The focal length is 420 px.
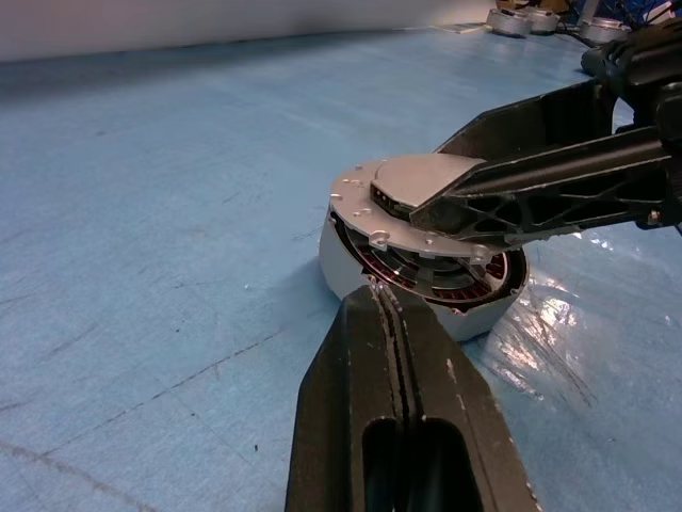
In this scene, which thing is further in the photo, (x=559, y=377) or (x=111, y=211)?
(x=111, y=211)

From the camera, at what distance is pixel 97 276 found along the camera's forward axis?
19.4 centimetres

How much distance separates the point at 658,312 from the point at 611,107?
0.116 meters

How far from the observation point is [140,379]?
0.503 ft

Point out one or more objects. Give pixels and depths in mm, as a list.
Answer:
- motor housing (346,256): 162 mm

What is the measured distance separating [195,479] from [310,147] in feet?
0.844

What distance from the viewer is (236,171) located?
0.289 metres

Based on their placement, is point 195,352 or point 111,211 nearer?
point 195,352

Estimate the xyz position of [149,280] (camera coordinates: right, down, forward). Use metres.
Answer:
(-0.088, 0.009, 0.196)

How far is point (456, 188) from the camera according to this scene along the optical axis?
13.6 centimetres

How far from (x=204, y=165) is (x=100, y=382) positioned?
179mm

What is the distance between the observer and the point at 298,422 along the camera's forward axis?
0.063 meters

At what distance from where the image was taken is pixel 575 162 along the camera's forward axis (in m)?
0.116

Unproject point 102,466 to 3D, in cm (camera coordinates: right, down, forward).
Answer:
(-7.2, 6.3, 12.8)

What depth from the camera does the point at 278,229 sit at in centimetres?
23.8

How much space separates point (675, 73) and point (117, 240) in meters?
0.237

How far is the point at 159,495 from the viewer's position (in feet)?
0.402

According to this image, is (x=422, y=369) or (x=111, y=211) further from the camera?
(x=111, y=211)
